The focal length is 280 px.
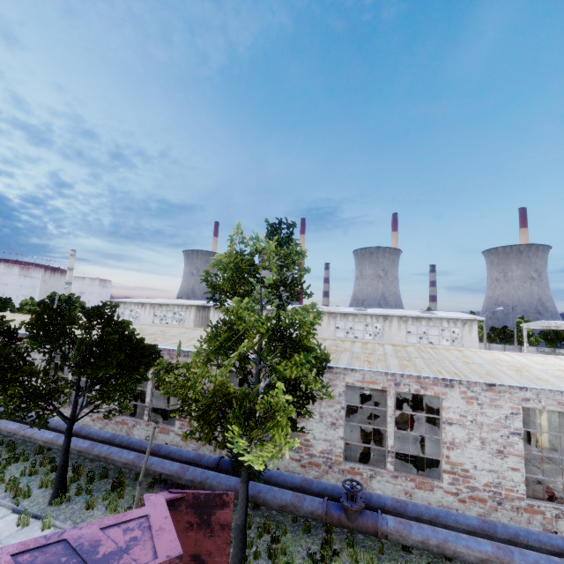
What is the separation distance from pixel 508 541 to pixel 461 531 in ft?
3.91

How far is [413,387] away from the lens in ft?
37.2

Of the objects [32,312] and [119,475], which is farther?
[119,475]

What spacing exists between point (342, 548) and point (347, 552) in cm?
18

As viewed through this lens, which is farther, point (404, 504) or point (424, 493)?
point (424, 493)

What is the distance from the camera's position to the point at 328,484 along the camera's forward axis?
32.4 feet

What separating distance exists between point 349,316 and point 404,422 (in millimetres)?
15225

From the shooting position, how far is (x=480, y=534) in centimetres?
827

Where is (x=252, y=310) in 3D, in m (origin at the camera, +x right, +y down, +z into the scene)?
(-0.93, 0.90, 8.89)

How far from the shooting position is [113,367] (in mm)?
10648

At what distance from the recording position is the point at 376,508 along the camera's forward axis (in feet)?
30.0

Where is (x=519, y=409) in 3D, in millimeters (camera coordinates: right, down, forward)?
(8639, 4632, 10258)

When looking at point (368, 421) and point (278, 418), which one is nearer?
point (278, 418)

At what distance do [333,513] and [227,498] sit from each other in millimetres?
4369

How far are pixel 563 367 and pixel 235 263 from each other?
15455 mm

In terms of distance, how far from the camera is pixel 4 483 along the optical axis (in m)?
10.9

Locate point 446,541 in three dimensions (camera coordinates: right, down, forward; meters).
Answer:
(4.49, 7.09, 7.71)

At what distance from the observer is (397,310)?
37.7 meters

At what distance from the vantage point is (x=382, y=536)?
812 centimetres

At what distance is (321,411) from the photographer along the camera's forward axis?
12.3 meters

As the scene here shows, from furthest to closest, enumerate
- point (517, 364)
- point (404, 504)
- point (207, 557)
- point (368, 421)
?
point (368, 421), point (517, 364), point (404, 504), point (207, 557)

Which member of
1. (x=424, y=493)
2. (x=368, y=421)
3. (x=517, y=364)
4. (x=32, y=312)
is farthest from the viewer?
(x=368, y=421)

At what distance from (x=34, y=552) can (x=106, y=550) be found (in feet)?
3.53
